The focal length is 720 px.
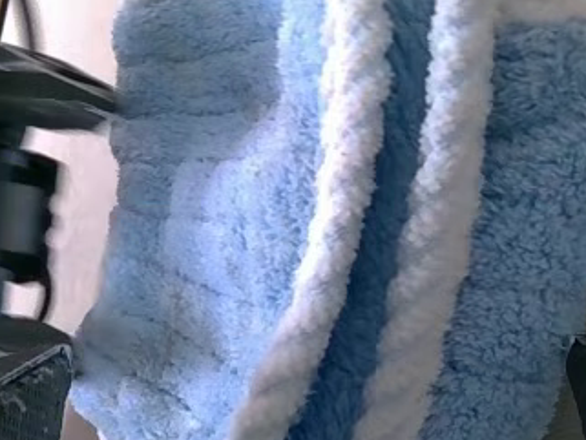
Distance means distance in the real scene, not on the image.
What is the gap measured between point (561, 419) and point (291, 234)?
0.052 meters

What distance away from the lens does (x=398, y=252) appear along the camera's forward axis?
8.6cm

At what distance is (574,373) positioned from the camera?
0.093 m

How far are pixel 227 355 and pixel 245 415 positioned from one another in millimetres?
47

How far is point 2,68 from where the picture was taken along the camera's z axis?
0.512 ft

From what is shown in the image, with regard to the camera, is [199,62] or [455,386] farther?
[199,62]

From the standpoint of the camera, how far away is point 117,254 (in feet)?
0.545

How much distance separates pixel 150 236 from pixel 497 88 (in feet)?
0.292

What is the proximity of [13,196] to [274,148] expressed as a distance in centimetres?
9.6

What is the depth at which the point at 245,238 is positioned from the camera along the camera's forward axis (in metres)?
0.124

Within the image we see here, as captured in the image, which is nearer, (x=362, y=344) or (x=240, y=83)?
(x=362, y=344)

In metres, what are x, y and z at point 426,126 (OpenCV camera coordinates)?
(0.015, -0.011, 0.086)

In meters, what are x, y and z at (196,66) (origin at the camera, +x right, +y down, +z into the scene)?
(-0.020, -0.030, 0.148)

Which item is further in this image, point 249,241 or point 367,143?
point 249,241

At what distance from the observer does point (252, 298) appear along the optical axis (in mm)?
120

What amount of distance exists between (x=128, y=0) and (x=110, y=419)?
0.298 ft

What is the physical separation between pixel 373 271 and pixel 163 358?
0.071 m

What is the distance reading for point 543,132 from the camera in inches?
3.59

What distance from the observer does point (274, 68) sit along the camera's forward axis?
0.413 ft

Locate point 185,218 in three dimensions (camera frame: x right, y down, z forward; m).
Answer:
(-0.022, 0.000, 0.146)

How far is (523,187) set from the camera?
9.1cm
